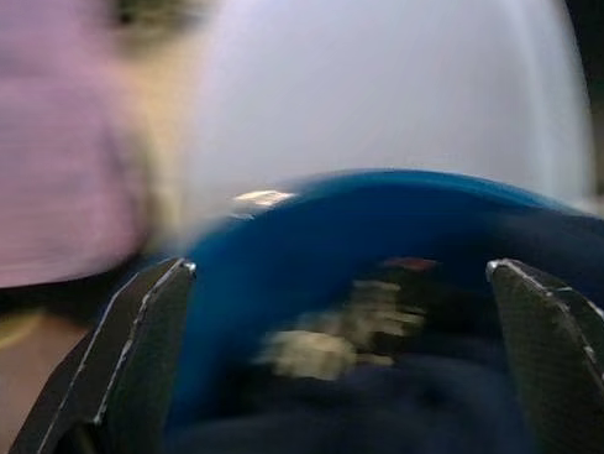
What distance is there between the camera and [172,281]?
95 mm

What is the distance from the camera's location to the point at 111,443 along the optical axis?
7.0 centimetres

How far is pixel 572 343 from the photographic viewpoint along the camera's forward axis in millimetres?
79

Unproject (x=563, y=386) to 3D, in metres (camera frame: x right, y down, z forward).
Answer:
(0.042, 0.026, 0.081)

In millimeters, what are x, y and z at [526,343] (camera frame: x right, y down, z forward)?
(42, 22, 94)

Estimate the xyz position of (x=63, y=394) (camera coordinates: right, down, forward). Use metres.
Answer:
(-0.033, 0.023, 0.071)

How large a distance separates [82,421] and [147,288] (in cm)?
2.7

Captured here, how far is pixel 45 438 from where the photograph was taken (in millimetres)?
66

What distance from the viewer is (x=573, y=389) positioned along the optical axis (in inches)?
3.08

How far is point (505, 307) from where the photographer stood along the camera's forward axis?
0.104 m

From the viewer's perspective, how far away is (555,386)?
8.4cm

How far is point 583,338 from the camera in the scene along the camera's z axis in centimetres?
7.7

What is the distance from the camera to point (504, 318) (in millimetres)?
105
